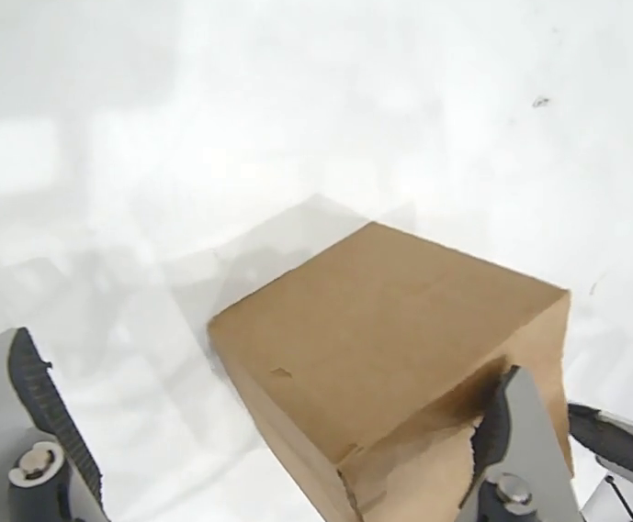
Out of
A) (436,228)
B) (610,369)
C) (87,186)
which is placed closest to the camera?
(87,186)

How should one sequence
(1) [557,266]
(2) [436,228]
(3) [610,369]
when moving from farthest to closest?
(3) [610,369] → (1) [557,266] → (2) [436,228]

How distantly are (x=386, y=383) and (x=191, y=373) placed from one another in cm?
8.0

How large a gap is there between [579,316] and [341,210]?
0.235 m

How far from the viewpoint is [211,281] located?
154 mm

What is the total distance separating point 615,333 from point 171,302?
1.214 feet

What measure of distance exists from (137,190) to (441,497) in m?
0.131

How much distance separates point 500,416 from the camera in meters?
0.100

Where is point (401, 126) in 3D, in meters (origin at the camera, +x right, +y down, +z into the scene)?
(0.031, -0.049, 0.178)

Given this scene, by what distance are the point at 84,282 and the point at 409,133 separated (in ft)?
0.423

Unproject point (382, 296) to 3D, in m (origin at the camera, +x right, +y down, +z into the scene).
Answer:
(0.021, 0.012, 0.147)

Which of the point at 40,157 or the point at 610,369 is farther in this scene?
the point at 610,369

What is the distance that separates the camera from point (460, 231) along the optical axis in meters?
0.218

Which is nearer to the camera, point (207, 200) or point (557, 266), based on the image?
point (207, 200)

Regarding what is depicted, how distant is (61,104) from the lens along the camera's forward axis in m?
0.114

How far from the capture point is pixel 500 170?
0.219m

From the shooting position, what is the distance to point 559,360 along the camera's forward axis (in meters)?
0.136

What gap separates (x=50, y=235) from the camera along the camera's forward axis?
0.120 m

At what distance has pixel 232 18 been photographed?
0.434ft

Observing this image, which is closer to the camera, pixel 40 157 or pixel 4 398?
pixel 4 398

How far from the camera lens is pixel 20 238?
11.6 centimetres

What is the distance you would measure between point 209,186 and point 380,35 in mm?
75

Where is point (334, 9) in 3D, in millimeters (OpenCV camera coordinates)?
(5, -75, 149)
